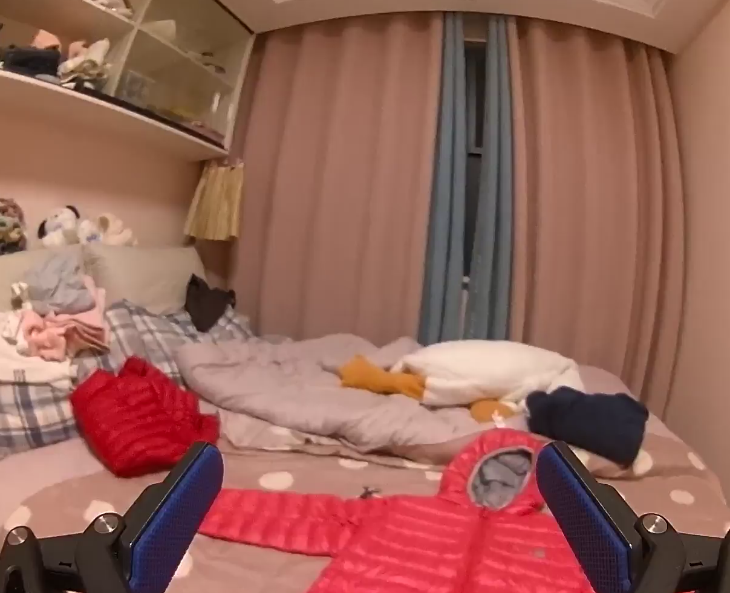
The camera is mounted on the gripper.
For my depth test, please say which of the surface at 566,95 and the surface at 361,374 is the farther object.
The surface at 566,95.
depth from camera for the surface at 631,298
~4.4 ft.
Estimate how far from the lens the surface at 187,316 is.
~4.5 ft.
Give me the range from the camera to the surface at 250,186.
~6.0 ft.
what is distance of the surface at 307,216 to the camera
~5.8 ft.
